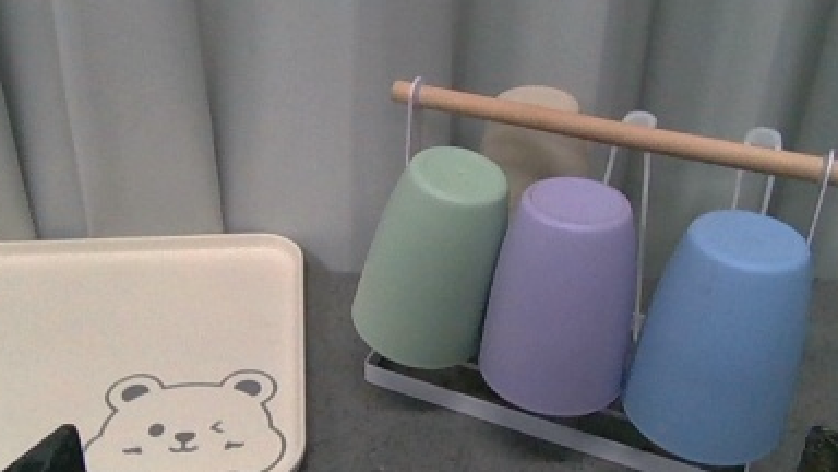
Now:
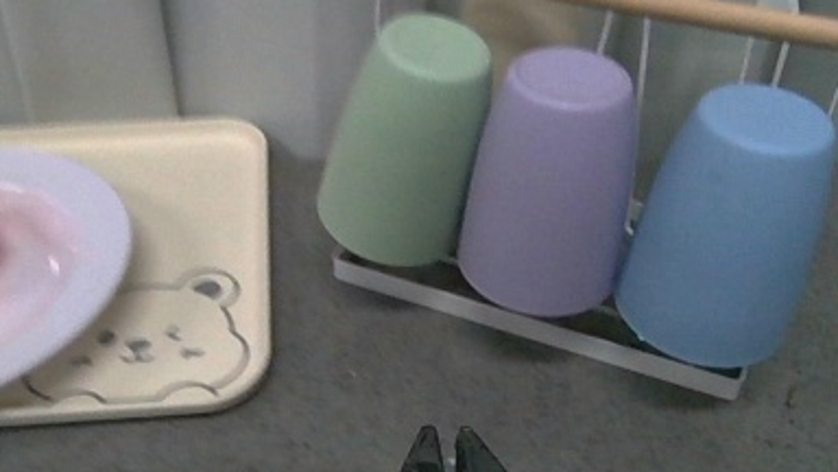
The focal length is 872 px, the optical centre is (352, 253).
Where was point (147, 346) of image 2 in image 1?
[192, 437]
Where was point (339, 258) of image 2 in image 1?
[369, 363]
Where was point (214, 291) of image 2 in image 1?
[254, 389]
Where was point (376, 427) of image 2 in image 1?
out of view
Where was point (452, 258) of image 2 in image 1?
[473, 364]
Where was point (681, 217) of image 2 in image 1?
[678, 327]
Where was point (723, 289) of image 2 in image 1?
[717, 392]
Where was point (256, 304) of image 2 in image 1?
[292, 402]
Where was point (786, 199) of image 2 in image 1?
[769, 312]
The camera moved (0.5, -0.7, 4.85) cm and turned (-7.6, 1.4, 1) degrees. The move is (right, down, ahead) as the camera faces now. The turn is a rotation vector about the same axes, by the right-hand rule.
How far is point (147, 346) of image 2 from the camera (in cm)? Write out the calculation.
In image 1: (192, 437)
Lens distortion: small
Without the rotation = (192, 437) rotated by (7.6, -1.4, -1) degrees = (175, 322)
Shift in x = 175 - 147 = 28 px
Pixels from centre = 175 - 352 = -177 px
Depth = (focal length · move right - pixels from centre · move ahead) / shift = (872 · 0.5 - (-177) · 4.85) / 28 = (436 - (-858.45)) / 28 = 1294.45 / 28 = 46.2 cm
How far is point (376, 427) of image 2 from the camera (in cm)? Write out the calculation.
In image 1: out of view, so can't triangulate
Depth by eye ≈ 42.7 cm
